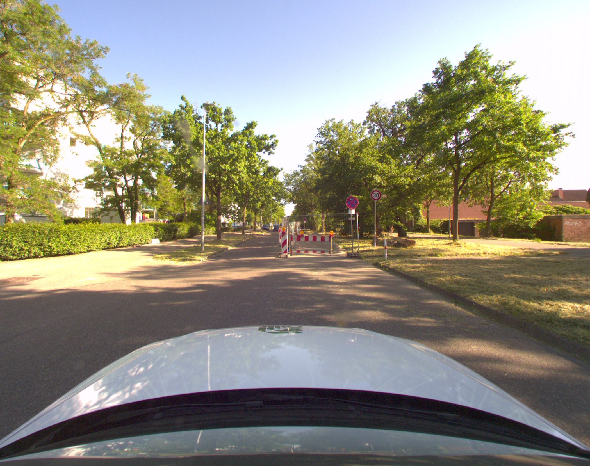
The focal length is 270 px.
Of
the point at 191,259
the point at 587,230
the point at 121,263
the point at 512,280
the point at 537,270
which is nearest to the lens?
the point at 512,280

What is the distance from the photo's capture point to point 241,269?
31.2ft

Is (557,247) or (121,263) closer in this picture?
(121,263)

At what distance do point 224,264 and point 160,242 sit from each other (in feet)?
41.3

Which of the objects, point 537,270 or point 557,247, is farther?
point 557,247

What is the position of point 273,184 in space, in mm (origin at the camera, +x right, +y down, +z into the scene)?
(-2906, -6261, 35079)

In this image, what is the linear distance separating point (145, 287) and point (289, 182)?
44821 mm

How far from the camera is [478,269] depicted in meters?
8.48

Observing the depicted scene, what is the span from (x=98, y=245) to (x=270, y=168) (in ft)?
79.3

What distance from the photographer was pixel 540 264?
9.36 metres

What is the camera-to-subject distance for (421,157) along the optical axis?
81.0 ft

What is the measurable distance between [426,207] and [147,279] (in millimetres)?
35053

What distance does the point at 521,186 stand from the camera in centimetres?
2481

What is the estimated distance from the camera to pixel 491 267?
8.67 metres

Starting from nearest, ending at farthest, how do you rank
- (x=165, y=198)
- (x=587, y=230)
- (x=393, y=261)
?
1. (x=393, y=261)
2. (x=587, y=230)
3. (x=165, y=198)

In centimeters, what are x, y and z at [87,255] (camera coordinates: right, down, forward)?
(-1035, 111, 1286)

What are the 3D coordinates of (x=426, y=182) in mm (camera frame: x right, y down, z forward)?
(8166, -3151, 17642)

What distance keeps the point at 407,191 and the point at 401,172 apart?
1.58 m

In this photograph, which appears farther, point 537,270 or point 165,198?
point 165,198

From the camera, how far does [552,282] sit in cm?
636

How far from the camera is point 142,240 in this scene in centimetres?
1876

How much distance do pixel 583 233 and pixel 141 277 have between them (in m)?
31.4

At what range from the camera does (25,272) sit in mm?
8839
